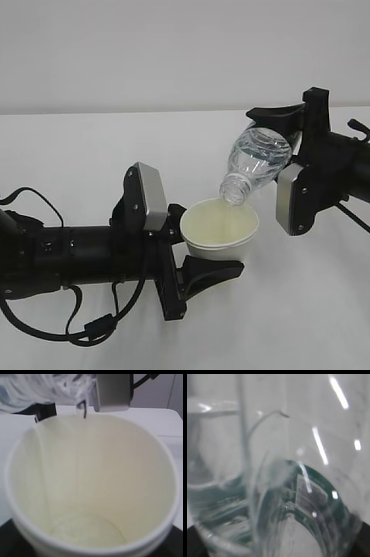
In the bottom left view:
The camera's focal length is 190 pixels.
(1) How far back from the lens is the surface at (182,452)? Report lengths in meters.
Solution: 0.345m
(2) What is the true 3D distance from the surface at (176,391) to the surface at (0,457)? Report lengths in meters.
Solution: 1.411m
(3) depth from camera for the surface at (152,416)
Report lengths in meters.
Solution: 0.486m
